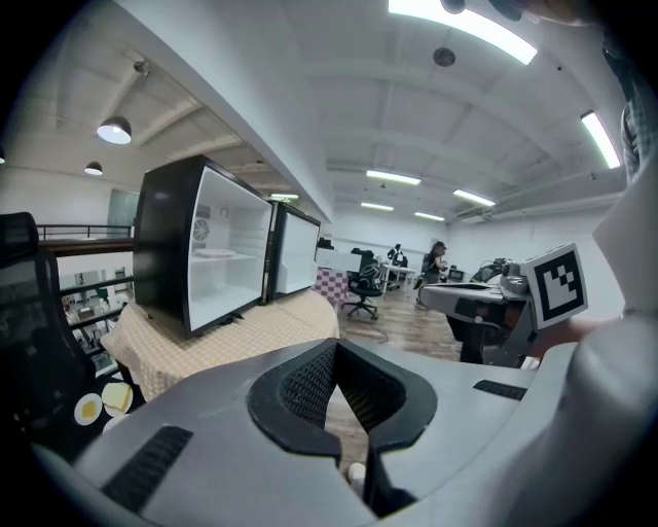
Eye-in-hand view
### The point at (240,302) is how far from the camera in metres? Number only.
0.54

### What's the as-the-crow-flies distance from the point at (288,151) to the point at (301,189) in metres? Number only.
1.11

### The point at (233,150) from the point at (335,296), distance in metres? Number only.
4.42

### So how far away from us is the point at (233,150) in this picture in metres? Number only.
3.16

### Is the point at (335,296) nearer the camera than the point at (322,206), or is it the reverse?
point at (335,296)

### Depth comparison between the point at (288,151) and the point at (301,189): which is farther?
point at (301,189)

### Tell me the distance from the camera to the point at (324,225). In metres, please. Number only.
5.58

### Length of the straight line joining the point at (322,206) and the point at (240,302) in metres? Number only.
4.44

